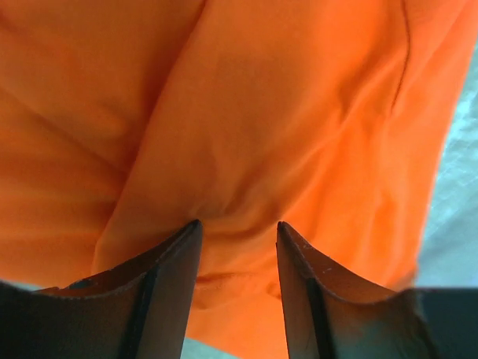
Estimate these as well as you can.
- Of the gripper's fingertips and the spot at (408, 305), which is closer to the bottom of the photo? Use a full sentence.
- The spot at (408, 305) is nearer the bottom of the photo than the gripper's fingertips.
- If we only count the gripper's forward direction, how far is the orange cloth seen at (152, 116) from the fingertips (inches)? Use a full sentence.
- Only counting the approach direction, the orange cloth seen at (152, 116) is forward of the fingertip plane by 0.4 inches.
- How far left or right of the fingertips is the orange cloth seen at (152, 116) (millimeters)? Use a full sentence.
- Lining my fingers up with the orange cloth seen at (152, 116) takes a sideways move of 29 millimeters left.
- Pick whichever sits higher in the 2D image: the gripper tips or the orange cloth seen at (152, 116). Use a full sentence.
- The orange cloth seen at (152, 116) is higher in the 2D image.
